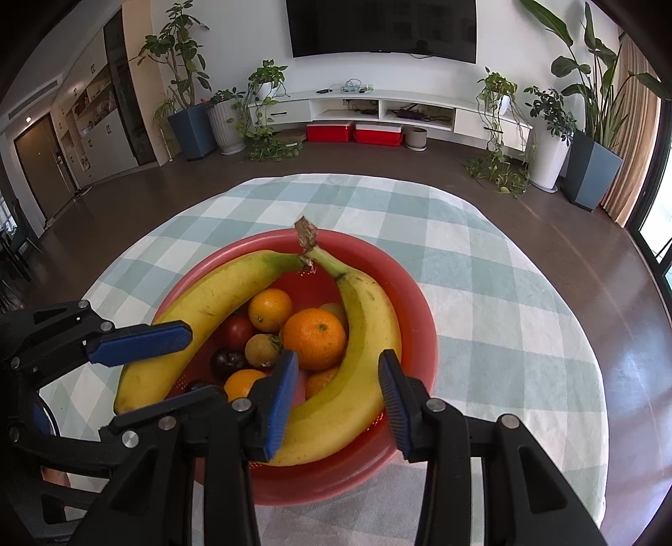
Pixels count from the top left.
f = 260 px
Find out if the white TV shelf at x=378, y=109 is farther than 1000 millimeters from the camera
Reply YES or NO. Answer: YES.
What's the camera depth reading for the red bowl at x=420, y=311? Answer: About 149 millimeters.
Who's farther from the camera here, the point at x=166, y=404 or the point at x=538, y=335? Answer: The point at x=538, y=335.
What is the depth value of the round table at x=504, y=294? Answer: About 218 millimeters.
